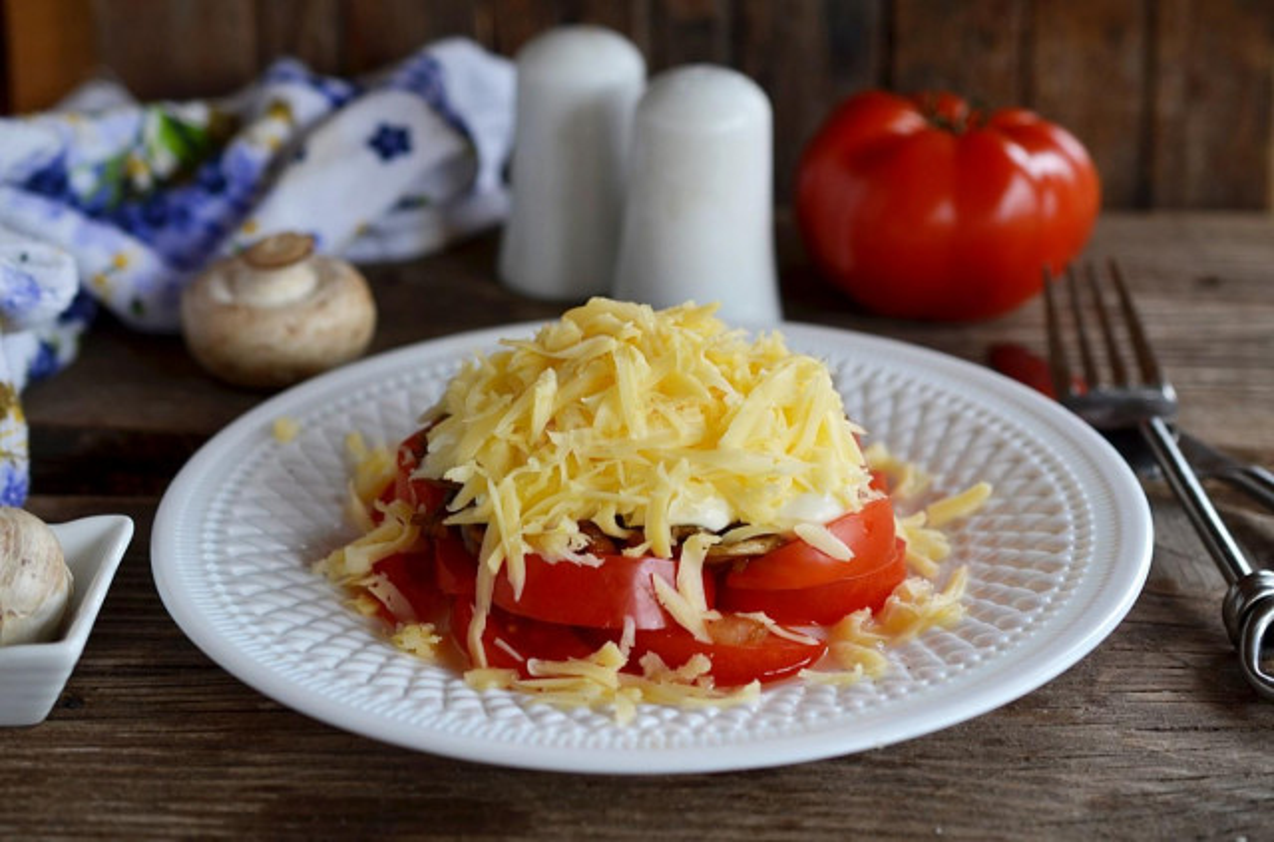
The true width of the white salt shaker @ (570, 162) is 3 centimeters.
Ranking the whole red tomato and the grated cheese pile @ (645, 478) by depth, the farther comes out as the whole red tomato.
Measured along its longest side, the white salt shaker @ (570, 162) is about 8 centimeters.
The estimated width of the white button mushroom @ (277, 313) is 5 centimeters.
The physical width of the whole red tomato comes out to 9 centimeters.
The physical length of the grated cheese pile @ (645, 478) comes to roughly 13 centimeters.
